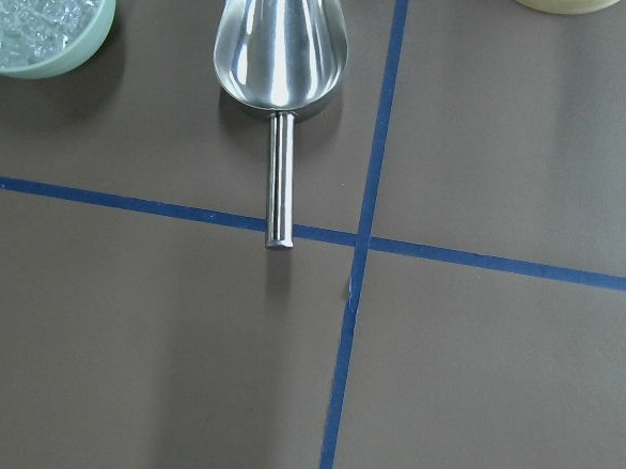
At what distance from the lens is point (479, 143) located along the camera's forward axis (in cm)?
38.3

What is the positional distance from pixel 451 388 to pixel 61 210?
1.078ft

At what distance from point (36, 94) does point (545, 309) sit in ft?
1.414

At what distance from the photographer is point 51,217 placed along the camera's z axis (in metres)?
0.387

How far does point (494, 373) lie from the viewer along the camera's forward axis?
366mm

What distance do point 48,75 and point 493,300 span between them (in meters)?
0.368

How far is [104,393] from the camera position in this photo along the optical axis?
14.65 inches

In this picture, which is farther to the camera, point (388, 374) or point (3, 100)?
point (3, 100)

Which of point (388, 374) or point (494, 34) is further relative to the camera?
point (494, 34)

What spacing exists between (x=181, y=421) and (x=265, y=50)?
0.284 metres

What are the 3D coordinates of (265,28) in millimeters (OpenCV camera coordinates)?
(-35, -154, 369)

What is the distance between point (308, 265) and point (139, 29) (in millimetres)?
235

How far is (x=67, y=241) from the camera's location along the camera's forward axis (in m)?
0.385

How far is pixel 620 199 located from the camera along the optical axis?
0.376m

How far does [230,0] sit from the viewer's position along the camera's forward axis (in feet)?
1.215

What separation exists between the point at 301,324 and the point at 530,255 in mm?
180

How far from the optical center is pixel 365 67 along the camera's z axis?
39.2 centimetres

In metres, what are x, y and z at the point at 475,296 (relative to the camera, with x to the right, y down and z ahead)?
(0.123, 0.047, 0.372)

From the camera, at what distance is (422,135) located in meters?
0.385

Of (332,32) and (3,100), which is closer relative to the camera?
(332,32)

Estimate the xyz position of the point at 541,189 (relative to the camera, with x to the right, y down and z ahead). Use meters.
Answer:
(0.174, -0.034, 0.378)
